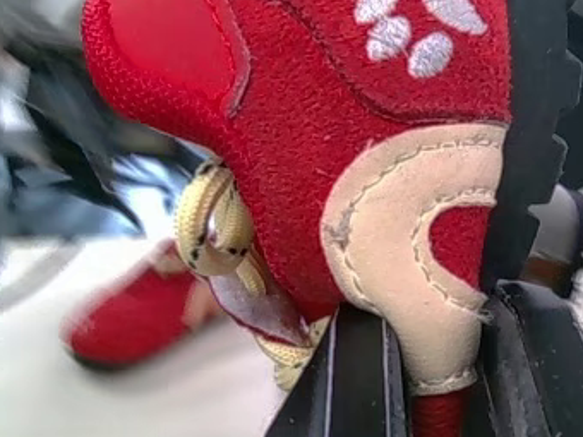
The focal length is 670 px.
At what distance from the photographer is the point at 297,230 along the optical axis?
0.279 feet

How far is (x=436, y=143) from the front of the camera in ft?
0.267

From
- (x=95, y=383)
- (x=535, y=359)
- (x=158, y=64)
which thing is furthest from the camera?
(x=95, y=383)

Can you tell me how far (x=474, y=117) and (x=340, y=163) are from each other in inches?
0.69

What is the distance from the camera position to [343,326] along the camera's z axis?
0.080 meters

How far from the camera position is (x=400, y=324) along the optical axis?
0.082 meters

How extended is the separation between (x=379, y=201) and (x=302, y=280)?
0.049 feet

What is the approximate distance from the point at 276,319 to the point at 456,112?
0.039 meters

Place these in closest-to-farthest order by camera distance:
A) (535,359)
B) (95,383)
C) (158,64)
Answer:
(535,359) < (158,64) < (95,383)

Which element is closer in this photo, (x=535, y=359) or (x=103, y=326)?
(x=535, y=359)

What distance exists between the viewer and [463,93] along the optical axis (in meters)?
0.082

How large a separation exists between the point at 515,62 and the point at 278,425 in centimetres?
5.5

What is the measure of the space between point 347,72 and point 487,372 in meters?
0.042

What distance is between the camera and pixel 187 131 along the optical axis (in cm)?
9.1

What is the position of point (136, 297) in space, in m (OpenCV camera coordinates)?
(-0.115, 0.060, 0.521)

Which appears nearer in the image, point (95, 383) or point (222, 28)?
point (222, 28)

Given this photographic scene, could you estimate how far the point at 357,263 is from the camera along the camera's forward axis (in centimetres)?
8.2

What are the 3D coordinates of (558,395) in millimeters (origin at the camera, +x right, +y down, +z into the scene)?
(27, 18, 65)

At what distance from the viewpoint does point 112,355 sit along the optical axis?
0.479 meters

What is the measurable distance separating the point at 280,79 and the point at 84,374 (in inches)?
18.00

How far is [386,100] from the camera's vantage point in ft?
0.268

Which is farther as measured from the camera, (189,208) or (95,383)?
(95,383)

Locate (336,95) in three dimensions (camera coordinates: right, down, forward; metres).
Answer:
(0.006, -0.015, 0.083)
